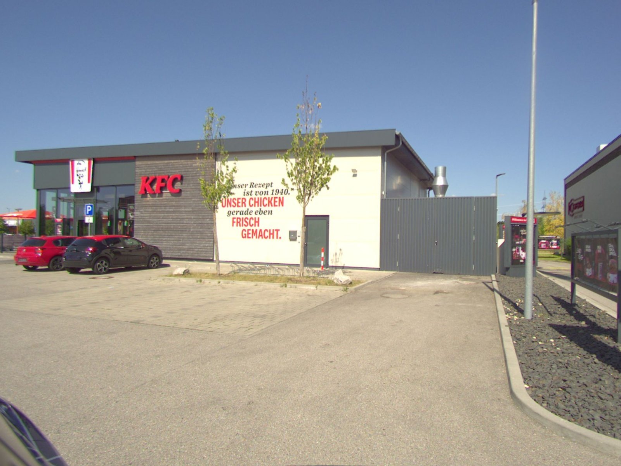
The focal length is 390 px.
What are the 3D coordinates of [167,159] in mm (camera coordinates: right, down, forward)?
(-7648, -3825, 21119)

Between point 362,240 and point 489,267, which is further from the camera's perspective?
point 362,240

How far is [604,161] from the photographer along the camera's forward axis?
920 inches

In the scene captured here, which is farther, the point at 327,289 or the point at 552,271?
the point at 552,271

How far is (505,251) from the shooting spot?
15.0m

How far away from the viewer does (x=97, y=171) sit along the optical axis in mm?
23345

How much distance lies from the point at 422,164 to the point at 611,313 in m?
15.8

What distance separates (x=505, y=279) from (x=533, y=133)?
730 cm

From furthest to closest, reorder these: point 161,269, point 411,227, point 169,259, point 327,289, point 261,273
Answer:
1. point 169,259
2. point 161,269
3. point 411,227
4. point 261,273
5. point 327,289

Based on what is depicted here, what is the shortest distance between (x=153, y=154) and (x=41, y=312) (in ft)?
48.4

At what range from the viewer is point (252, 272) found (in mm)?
14355

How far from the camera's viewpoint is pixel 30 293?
1058cm

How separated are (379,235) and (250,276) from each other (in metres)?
5.84

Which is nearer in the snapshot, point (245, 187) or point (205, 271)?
point (205, 271)

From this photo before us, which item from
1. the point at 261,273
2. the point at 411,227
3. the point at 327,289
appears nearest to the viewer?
the point at 327,289

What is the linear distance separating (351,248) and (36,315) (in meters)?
11.5

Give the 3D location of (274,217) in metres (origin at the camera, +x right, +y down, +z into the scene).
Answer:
(-1.65, -0.73, 18.38)

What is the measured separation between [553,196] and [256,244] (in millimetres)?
61562

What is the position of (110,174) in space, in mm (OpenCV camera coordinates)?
(-11546, -3289, 22967)

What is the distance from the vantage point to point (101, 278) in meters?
14.2

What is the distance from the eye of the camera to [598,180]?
2461 cm

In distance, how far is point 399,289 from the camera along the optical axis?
10895 mm

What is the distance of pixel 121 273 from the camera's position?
52.5ft
